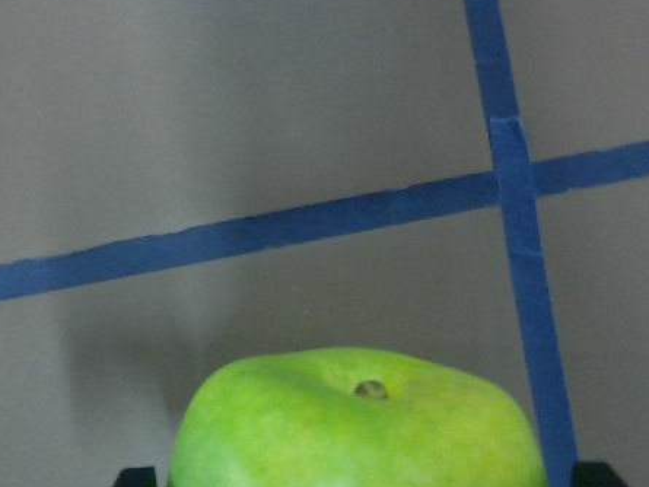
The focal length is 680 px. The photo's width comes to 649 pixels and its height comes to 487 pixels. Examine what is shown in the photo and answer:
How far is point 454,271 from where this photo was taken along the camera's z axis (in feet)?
0.623

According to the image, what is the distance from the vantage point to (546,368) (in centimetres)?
19.2

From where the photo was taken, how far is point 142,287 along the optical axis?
183 mm

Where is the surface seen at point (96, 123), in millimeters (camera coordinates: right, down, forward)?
(-62, -33, 182)

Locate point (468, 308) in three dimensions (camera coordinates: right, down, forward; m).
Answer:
(0.040, 0.018, 0.190)

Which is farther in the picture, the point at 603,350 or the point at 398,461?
the point at 603,350

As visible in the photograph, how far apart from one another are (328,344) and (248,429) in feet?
0.175

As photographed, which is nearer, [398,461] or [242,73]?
[398,461]

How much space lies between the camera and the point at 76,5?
181 mm

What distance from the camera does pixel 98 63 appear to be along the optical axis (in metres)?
0.182

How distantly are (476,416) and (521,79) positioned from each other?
0.097 m

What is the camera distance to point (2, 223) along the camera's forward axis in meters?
0.180

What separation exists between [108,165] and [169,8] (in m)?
0.046

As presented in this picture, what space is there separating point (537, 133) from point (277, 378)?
0.332 feet

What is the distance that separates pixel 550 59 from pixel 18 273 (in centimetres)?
15.8

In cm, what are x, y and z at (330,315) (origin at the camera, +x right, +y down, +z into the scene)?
(0.2, 2.0, 18.7)

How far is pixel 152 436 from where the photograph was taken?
0.602 feet

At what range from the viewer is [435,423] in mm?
139

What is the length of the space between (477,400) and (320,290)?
5.3 cm

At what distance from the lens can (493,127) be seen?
0.190 meters
